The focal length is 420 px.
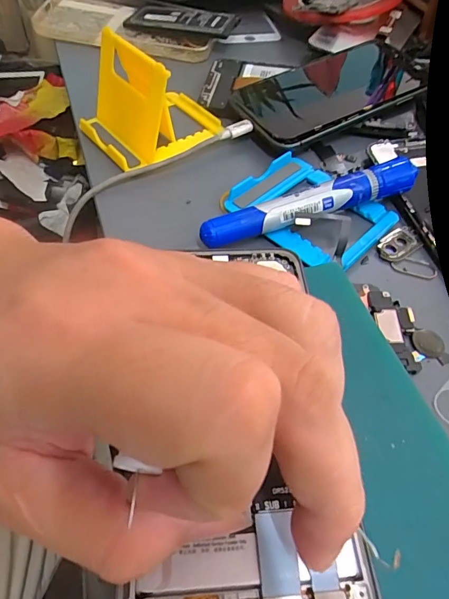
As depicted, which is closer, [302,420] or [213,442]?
[213,442]

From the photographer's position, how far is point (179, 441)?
0.07m

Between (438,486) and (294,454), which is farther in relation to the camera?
(438,486)

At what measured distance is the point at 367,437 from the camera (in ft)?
0.52

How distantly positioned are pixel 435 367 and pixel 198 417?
16.6 centimetres

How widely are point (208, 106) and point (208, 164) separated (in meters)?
0.05

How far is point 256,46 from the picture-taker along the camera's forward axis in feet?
1.30

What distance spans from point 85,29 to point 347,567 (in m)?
0.43

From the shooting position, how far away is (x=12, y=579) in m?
0.33

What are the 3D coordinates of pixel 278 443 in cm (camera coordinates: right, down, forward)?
(1.2, 3.2, 9.4)

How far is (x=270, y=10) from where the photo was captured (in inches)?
16.36

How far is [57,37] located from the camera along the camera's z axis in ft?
1.21

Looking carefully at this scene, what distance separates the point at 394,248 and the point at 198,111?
0.17 meters

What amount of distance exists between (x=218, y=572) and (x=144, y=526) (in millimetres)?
40

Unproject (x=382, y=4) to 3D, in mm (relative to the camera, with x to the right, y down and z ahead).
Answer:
(138, -257, 366)

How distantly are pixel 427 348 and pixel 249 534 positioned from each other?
0.404ft

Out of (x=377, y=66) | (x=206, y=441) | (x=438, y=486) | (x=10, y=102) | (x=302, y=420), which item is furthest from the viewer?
(x=10, y=102)

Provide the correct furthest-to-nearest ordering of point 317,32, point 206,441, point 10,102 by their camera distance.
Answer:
point 10,102
point 317,32
point 206,441

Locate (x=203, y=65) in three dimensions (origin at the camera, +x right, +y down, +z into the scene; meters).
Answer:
(-0.019, -0.203, 0.365)

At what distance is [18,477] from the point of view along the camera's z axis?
106mm

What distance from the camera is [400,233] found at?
0.801ft

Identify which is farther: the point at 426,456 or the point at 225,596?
the point at 426,456

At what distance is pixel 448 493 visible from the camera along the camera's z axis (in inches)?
5.86
